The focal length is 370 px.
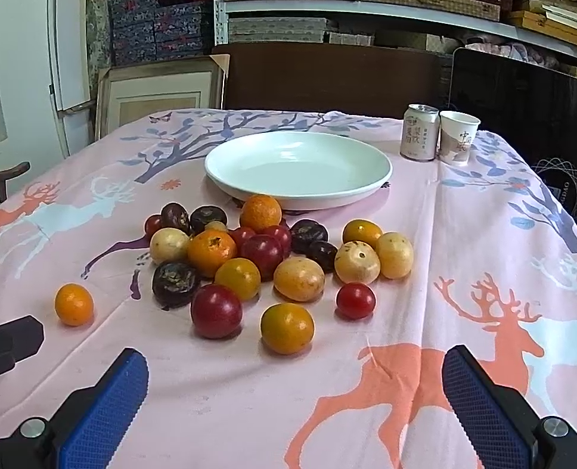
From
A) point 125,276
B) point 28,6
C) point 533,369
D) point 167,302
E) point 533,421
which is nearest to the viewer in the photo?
point 533,421

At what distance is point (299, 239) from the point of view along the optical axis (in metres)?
0.361

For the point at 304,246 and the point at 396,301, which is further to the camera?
the point at 304,246

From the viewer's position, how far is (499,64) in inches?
40.14

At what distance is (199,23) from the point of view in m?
1.372

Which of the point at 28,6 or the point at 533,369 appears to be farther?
the point at 28,6

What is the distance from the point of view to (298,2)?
3.916 ft

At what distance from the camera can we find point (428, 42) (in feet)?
3.880

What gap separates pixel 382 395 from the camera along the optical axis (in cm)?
22.3

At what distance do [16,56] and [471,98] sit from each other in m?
1.726

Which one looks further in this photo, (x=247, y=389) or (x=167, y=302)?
(x=167, y=302)

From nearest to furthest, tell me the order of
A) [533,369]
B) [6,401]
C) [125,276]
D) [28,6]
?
1. [6,401]
2. [533,369]
3. [125,276]
4. [28,6]

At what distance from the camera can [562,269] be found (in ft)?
1.065

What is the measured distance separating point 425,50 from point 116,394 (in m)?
1.438

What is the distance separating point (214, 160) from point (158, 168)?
0.398ft

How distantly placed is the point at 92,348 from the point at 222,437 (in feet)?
0.443

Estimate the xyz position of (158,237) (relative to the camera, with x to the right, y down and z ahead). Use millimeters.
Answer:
(-122, 2, 333)

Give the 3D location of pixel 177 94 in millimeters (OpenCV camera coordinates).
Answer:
(-460, -580, 1395)

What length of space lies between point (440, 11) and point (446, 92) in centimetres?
31.6

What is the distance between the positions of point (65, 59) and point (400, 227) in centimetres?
160.5

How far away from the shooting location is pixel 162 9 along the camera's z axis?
4.493ft

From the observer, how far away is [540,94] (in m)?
1.009

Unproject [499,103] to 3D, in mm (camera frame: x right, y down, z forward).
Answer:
(735, -468, 1080)
